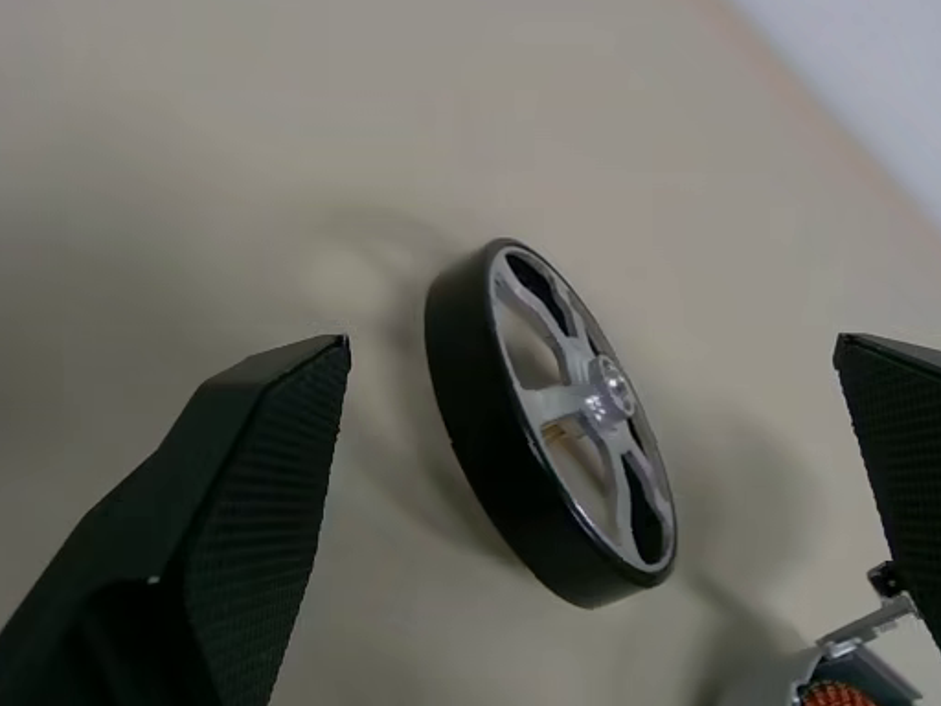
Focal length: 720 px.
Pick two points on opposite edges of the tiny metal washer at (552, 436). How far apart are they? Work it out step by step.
Real size ≈ 7.7 cm
Opposite edges: (464, 260), (630, 592)
Size in pixels = √((630 - 464)² + (592 - 260)²) = 371 px
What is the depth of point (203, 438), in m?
0.068
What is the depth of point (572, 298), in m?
0.189
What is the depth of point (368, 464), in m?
0.147
